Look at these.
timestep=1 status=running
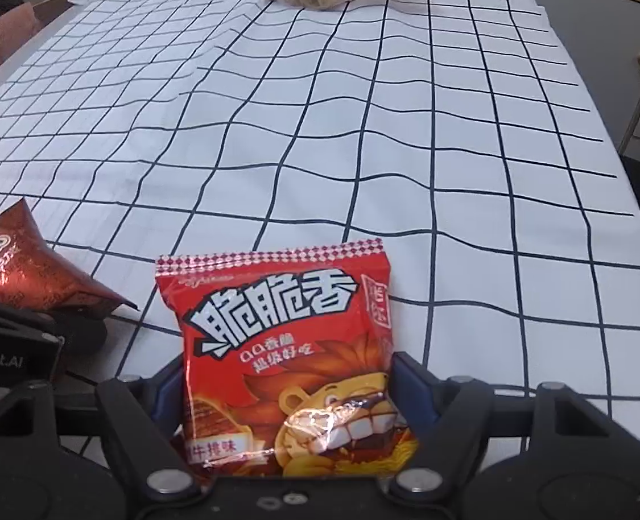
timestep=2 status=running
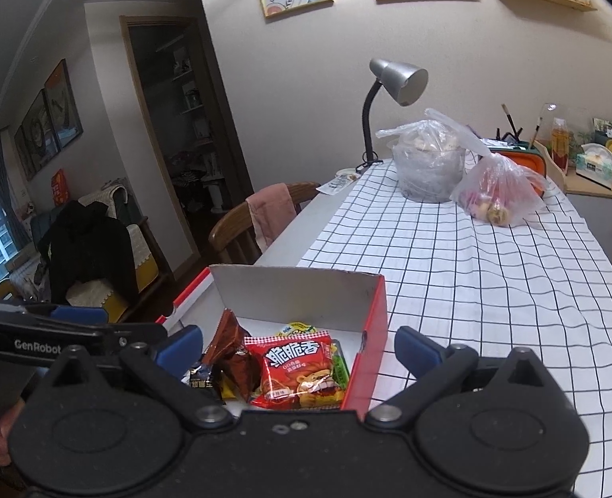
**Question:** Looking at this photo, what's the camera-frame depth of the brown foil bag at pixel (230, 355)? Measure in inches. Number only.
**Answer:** 13.1

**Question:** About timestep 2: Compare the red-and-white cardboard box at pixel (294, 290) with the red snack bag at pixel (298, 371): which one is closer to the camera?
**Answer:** red snack bag

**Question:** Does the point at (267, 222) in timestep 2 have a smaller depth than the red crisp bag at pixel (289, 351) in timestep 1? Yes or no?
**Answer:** no

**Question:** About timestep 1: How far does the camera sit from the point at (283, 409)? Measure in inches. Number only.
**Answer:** 4.6

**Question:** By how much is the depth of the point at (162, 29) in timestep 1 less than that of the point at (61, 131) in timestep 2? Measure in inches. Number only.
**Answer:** 53.5

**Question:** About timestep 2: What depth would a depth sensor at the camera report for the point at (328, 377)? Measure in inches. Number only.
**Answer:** 11.0

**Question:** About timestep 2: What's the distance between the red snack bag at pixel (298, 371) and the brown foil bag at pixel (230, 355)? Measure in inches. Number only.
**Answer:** 3.7

